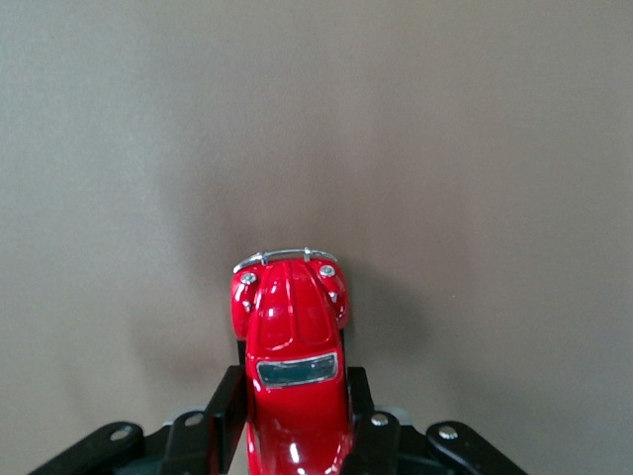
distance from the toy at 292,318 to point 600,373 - 0.174 m
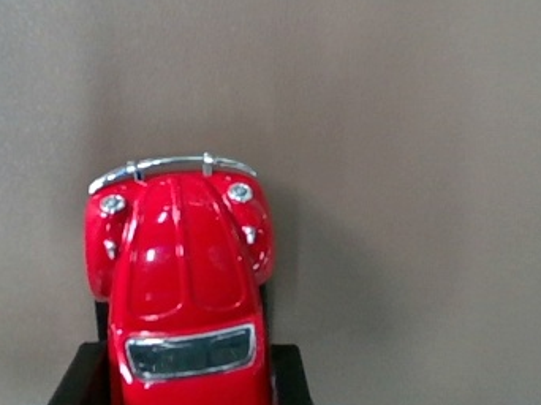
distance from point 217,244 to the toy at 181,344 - 0.022 m
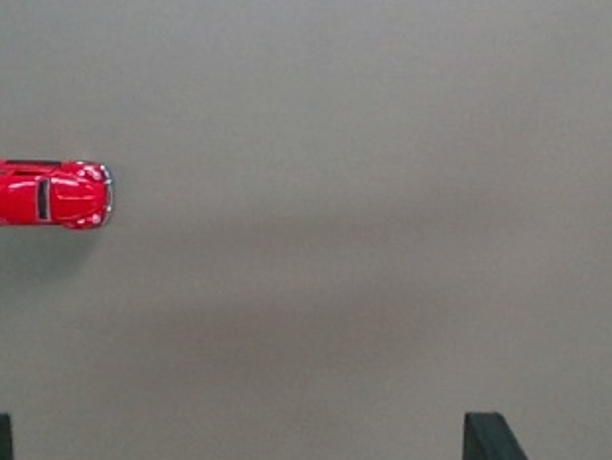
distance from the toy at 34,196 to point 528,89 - 0.353 m
